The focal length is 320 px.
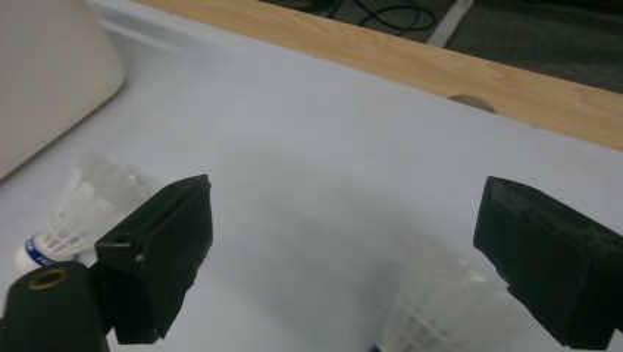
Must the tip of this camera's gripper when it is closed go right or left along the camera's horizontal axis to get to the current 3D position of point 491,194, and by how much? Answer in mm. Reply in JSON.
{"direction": "right", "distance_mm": 40}

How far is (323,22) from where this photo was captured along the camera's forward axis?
0.390m

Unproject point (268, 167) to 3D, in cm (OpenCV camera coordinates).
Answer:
(-3.3, -0.6, 24.6)

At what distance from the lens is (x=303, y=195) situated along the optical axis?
9.07 inches

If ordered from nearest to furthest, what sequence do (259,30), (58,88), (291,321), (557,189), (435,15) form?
(291,321) → (557,189) → (58,88) → (259,30) → (435,15)

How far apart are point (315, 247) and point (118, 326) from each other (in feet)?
0.491

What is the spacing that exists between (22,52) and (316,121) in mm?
213

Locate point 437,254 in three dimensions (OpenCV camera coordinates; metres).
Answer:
(0.080, 0.050, 0.201)

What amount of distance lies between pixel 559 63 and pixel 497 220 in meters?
1.548

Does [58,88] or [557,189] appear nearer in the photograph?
[557,189]

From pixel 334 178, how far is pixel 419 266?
0.084 m

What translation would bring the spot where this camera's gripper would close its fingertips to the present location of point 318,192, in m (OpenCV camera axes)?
(-0.004, 0.006, 0.119)

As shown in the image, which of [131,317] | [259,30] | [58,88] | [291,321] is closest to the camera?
[131,317]

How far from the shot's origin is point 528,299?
0.073 m

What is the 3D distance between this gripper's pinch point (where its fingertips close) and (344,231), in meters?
0.107

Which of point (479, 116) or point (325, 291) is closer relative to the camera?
point (325, 291)

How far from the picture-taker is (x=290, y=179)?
0.239 meters

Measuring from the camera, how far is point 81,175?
6.97 inches

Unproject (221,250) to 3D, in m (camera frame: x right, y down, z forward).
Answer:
(-0.059, 0.049, 0.211)

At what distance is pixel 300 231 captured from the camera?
21.6cm

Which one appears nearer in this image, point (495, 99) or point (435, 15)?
point (495, 99)

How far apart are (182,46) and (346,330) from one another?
32.0 cm

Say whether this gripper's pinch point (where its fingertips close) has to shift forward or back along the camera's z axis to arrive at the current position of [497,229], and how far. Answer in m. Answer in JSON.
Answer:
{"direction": "back", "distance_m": 0.029}

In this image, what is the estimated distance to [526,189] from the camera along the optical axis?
0.079m

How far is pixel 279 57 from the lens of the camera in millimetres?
321

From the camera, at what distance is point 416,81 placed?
0.322 meters

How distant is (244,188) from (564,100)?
304 mm
